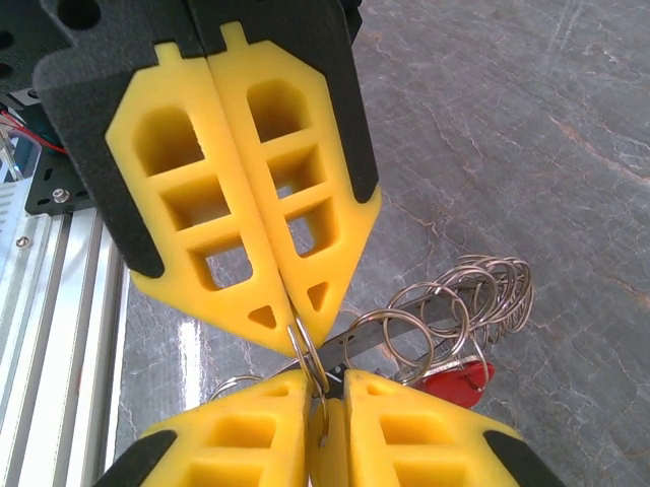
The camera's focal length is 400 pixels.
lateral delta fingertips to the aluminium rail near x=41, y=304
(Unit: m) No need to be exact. Left: 0.22 m
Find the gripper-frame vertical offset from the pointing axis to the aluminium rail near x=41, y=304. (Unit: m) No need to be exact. Down: 0.11 m
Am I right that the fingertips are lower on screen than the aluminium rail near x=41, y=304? Yes
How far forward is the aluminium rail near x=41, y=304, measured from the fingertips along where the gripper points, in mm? 184 mm
